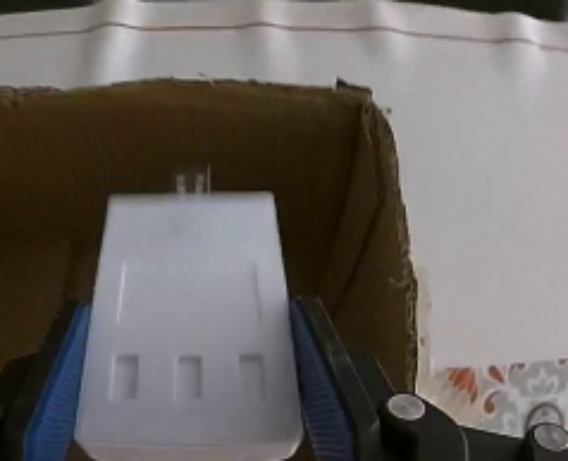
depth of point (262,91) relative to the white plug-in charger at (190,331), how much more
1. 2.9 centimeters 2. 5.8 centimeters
2. 5.8 centimeters

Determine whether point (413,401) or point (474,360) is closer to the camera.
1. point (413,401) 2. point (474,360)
1. point (413,401)

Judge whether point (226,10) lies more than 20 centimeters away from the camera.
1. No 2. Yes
2. Yes

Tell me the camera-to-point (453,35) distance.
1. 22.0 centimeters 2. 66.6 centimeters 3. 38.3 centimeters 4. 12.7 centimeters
3. 38.3 centimeters

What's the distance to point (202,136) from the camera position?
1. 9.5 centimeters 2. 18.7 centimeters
2. 18.7 centimeters

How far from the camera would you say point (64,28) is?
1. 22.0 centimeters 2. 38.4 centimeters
2. 38.4 centimeters

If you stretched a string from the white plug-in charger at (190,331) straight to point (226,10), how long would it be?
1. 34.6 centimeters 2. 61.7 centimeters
1. 34.6 centimeters

